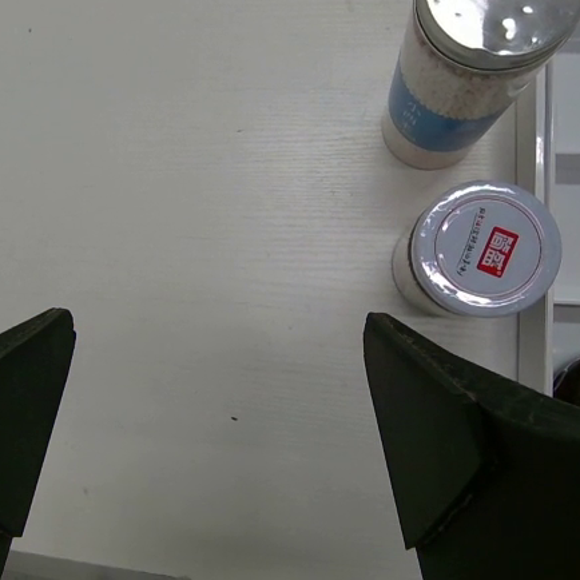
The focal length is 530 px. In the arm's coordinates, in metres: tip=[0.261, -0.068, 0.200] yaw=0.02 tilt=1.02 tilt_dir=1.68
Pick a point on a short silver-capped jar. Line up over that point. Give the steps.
Short silver-capped jar: at (483, 249)
Spot straight below the gripper: (270, 327)
Offset right in the image: about 0.103 m
Offset up in the image: about 0.034 m
Image right, in the arm's axes = (cos(yaw), sin(yaw)) = (cos(0.02), sin(0.02)) = (1.000, 0.020)
Image up, in the arm's axes = (-sin(yaw), cos(yaw)) = (-0.020, 1.000)
Move = offset right * image right + offset up * image up = 0.103 * (1.000, 0.020) + 0.034 * (-0.020, 1.000) = (0.102, 0.036) m
New position = tip + move = (0.261, -0.068) + (0.102, 0.036) = (0.363, -0.032) m
Distance to move = sqrt(0.102^2 + 0.036^2) = 0.108 m
Lined up to begin with (within 0.02 m)? 0.108 >= 0.02, so no
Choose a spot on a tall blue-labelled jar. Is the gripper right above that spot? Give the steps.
Tall blue-labelled jar: at (485, 32)
Spot straight below the gripper: (270, 327)
Offset right in the image: about 0.091 m
Offset up in the image: about 0.103 m
Image right, in the arm's axes = (cos(yaw), sin(yaw)) = (cos(0.02), sin(0.02)) = (1.000, 0.020)
Image up, in the arm's axes = (-sin(yaw), cos(yaw)) = (-0.020, 1.000)
Move = offset right * image right + offset up * image up = 0.091 * (1.000, 0.020) + 0.103 * (-0.020, 1.000) = (0.089, 0.105) m
New position = tip + move = (0.261, -0.068) + (0.089, 0.105) = (0.350, 0.037) m
Distance to move = sqrt(0.089^2 + 0.105^2) = 0.138 m
Lined up (within 0.02 m)? 0.138 >= 0.02, so no
